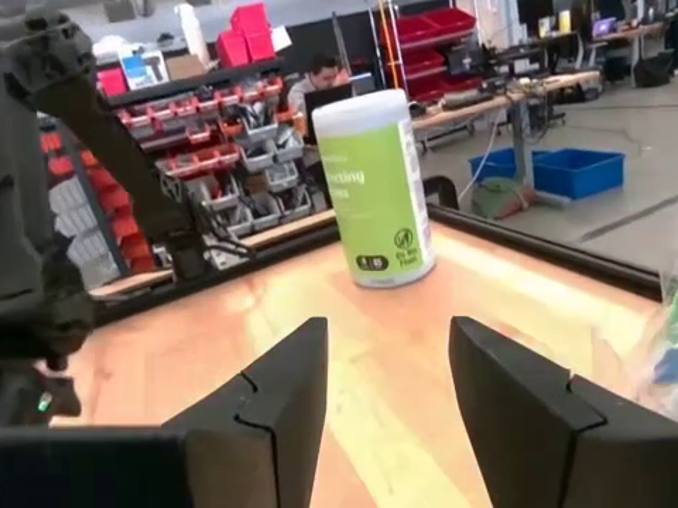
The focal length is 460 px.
Q: Report the point-to-point distance between point x=610, y=349 and point x=95, y=369. Answer in inches.
A: About 20.8in
Q: I'd like the distance from the camera to point x=349, y=21. Answer in inches.
A: About 188.4in
Q: Checking: how far is point x=595, y=289 from my camera right now in inches?
A: About 17.1in
Q: Now determine: point x=627, y=144 or point x=408, y=321, which is farther from the camera?
A: Point x=627, y=144
